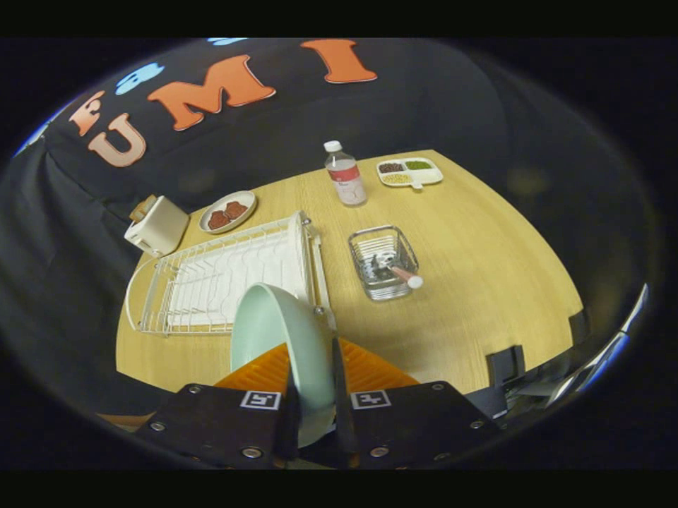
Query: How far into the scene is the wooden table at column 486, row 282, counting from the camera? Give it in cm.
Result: It's about 33.7 centimeters away.
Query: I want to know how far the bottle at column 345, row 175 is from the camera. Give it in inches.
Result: That's 17.1 inches.
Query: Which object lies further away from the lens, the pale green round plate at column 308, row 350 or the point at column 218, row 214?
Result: The point at column 218, row 214 is the farther one.
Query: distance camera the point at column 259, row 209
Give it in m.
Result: 0.592 meters, roughly.
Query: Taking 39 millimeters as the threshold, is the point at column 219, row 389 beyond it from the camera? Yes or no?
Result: Yes.
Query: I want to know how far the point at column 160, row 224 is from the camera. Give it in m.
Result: That's 0.510 meters.
